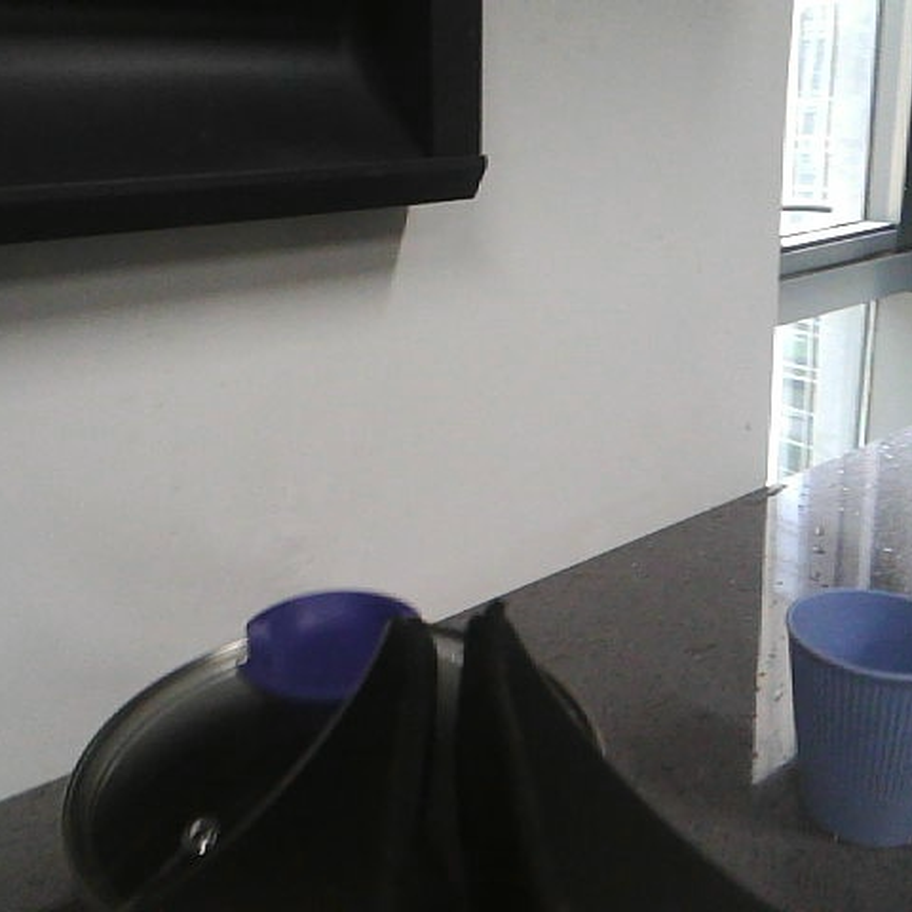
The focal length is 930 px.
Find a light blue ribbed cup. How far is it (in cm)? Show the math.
Position in the image: (863, 768)
Edges: (823, 827), (894, 592)
Size in the image = √((894 - 823)² + (827 - 592)²) = 245 px
True size ≈ 12.1 cm
Distance from the camera = focal length × true size / size in the image = 930 × 12.1 / 245 = 45.9 cm
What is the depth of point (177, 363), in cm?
49.1
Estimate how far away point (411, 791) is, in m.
0.074
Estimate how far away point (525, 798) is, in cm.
7.3
